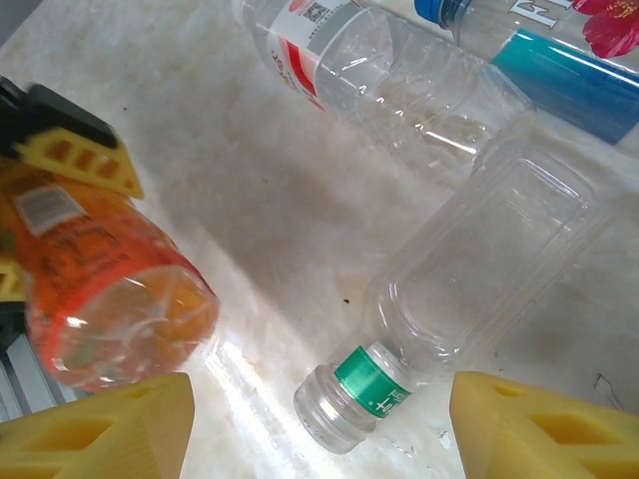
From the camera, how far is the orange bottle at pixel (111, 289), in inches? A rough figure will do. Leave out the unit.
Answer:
5
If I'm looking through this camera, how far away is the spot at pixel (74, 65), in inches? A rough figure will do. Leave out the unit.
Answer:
16
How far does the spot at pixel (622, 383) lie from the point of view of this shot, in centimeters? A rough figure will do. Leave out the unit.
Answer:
18
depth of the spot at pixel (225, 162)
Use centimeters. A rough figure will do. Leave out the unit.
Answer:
30
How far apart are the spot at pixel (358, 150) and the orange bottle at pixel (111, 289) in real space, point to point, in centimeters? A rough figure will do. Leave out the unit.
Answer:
18
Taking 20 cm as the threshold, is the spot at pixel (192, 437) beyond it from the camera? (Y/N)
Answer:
Y
